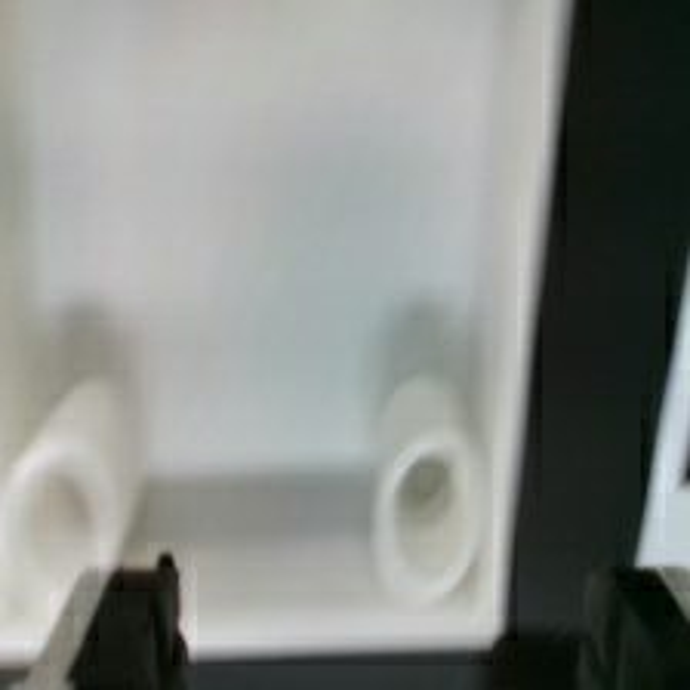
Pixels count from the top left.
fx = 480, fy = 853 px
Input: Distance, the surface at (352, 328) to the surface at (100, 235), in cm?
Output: 8
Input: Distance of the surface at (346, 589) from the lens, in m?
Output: 0.16
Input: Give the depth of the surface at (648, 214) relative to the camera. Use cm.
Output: 17
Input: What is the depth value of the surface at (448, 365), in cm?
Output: 17
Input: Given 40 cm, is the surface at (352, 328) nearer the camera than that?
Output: Yes.
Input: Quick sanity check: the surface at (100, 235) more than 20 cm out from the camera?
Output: No.
